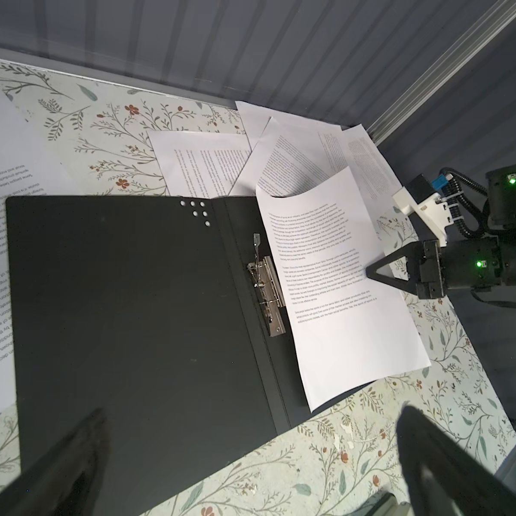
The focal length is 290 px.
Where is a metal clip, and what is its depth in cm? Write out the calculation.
Pixel: (262, 271)
Endpoints: (254, 246), (282, 333)
Apparent span = sqrt((282 - 254)^2 + (333 - 246)^2) = 91 px
Real span ≈ 12.4 cm
Distance = focal length * real span / apparent span = 290 * 12.4 / 91 = 39.5 cm
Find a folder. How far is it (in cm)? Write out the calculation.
Pixel: (148, 316)
Endpoints: (14, 358), (292, 343)
Apparent span = sqrt((292 - 14)^2 + (358 - 343)^2) = 278 px
Real span ≈ 30.2 cm
Distance = focal length * real span / apparent span = 290 * 30.2 / 278 = 31.5 cm
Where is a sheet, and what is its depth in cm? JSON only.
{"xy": [357, 339], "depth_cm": 45.1}
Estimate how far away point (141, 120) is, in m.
0.43
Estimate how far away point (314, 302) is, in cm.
44.6
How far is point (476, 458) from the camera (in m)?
0.49
